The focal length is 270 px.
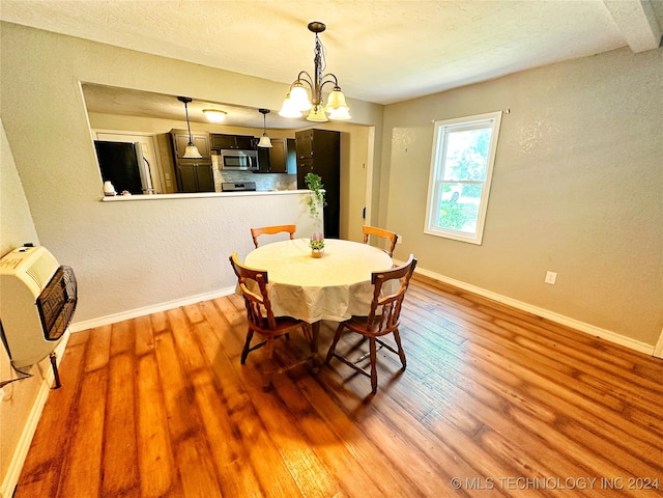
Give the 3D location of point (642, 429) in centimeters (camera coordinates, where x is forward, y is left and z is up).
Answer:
(154, -180, -104)

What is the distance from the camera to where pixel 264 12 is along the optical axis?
5.44 ft

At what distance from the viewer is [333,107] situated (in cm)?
178

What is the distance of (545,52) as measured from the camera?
2.16 m

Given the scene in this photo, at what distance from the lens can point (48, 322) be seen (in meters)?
1.48

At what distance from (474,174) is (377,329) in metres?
2.43

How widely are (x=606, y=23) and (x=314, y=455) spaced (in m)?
3.18

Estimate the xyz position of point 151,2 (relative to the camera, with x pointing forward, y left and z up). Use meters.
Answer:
(1.57, 1.06, 1.45)

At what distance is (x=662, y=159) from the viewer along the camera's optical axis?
6.51 feet

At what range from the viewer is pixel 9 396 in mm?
1334

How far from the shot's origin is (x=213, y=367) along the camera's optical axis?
78.9 inches

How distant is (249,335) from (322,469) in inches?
38.2

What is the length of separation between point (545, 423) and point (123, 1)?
350 cm

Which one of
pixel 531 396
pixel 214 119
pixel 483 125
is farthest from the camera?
pixel 214 119

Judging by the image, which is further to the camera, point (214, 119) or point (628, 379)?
point (214, 119)

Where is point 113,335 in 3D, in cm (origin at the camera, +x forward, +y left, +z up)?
(238, 195, -77)

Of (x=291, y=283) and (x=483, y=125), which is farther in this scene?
(x=483, y=125)

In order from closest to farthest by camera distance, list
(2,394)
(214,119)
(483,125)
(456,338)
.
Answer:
(2,394), (456,338), (483,125), (214,119)

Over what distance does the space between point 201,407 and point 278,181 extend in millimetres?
5361

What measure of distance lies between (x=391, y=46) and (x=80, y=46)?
2378mm

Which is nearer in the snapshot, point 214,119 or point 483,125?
point 483,125

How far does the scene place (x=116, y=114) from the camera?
4.43 m

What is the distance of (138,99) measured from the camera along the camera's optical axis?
3.37 m
